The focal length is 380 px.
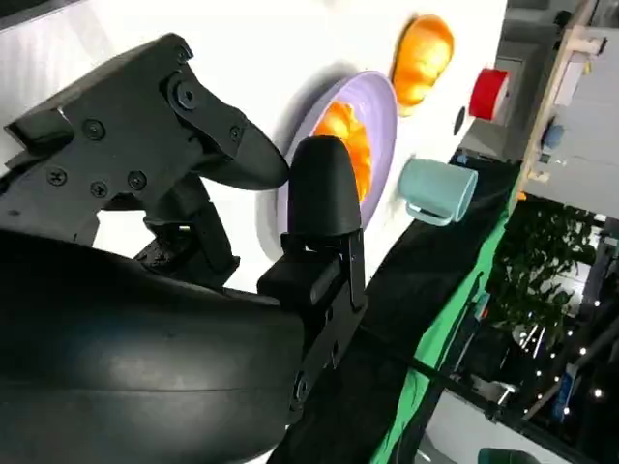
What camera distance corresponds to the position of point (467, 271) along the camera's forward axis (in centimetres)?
99.2

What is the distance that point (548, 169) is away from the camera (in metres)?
2.397

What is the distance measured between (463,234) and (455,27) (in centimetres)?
62.8

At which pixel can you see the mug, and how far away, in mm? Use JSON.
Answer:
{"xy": [435, 190], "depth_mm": 534}

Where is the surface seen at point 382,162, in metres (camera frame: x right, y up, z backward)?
(0.082, 0.082, -0.429)

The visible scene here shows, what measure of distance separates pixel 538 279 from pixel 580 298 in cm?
55.8

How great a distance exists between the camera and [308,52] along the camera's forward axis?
27.9cm

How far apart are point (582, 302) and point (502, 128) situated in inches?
110.84

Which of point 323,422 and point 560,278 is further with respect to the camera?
point 560,278

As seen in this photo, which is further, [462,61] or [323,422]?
[323,422]

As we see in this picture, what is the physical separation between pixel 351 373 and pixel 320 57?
77.0 centimetres

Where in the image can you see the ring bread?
(346, 135)

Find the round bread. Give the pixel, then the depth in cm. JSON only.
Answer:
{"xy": [423, 55], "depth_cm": 39.2}

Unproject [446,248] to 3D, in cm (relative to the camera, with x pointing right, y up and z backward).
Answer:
(36.8, -3.7, -102.1)

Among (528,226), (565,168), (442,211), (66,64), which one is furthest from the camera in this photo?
(528,226)

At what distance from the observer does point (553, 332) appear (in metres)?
3.894

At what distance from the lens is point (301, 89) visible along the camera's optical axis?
0.946 ft

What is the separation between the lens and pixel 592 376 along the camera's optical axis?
3.884m

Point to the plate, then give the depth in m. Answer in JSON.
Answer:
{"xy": [382, 97], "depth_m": 0.370}

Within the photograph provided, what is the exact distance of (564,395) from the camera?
12.798 feet

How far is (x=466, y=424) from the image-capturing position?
5.172 feet
